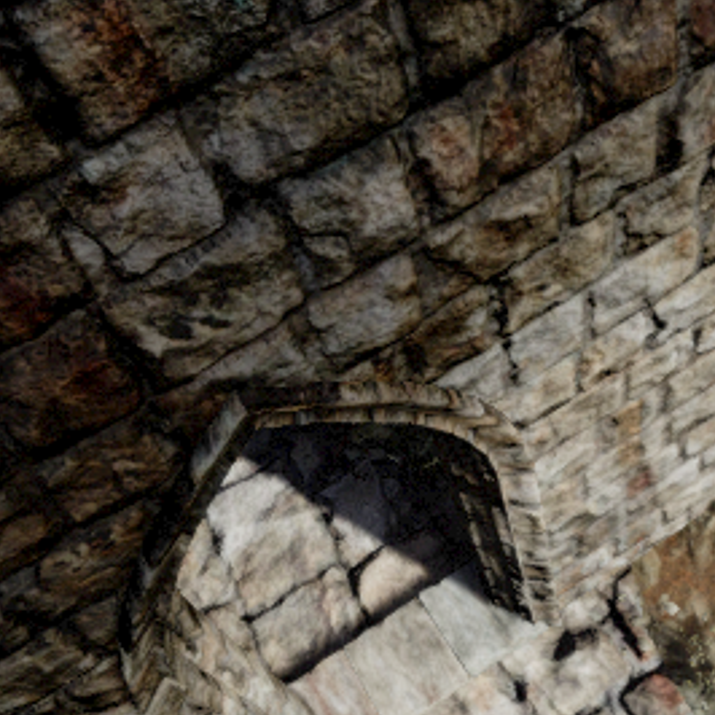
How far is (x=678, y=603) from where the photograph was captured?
6.23m

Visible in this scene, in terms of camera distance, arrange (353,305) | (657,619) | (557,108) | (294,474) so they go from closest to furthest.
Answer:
(557,108), (353,305), (657,619), (294,474)

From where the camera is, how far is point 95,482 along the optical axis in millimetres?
2795

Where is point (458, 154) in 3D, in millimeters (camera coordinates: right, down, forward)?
(304, -617, 2533)

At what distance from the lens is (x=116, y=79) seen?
74.8 inches

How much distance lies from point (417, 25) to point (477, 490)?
9.97 ft

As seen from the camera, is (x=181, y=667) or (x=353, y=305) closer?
(x=353, y=305)

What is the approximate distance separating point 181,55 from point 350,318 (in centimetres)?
112

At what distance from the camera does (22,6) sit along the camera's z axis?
5.55 ft

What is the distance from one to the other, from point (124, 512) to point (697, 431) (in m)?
3.69

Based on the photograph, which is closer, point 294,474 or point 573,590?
point 573,590

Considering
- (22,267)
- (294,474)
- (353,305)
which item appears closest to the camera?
(22,267)

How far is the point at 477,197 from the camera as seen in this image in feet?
8.85

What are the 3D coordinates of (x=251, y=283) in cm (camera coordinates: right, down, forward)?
(-31, -23, 250)

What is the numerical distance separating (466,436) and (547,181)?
140cm

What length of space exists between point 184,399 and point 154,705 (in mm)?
1829

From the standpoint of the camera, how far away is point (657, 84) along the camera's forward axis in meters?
2.72

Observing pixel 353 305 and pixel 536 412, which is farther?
pixel 536 412

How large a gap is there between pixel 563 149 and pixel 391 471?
16.3 ft

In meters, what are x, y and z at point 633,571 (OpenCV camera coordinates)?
(2.01, 1.52, 6.42)

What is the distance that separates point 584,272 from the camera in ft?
11.0

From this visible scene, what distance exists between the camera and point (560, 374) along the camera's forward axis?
154 inches

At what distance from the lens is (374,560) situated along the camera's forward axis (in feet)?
22.9
